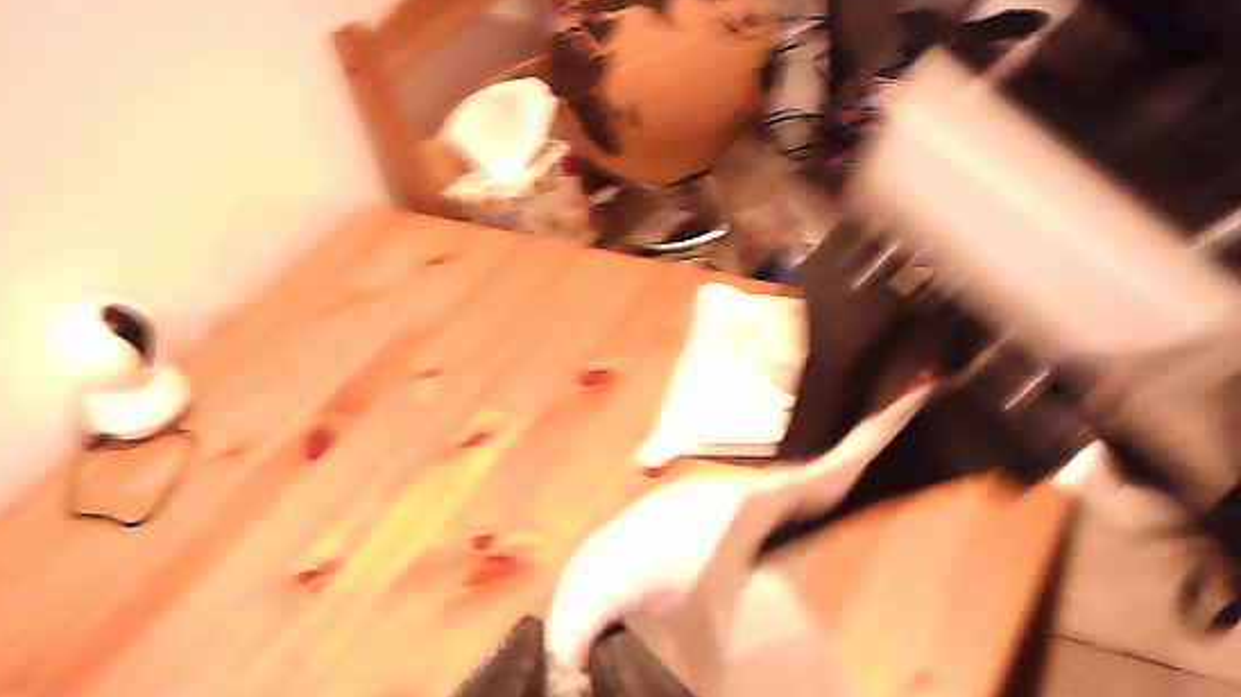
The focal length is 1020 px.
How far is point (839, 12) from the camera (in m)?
1.276
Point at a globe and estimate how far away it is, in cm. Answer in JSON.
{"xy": [664, 37], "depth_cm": 98.2}
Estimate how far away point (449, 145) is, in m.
1.125
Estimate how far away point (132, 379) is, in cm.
84.7
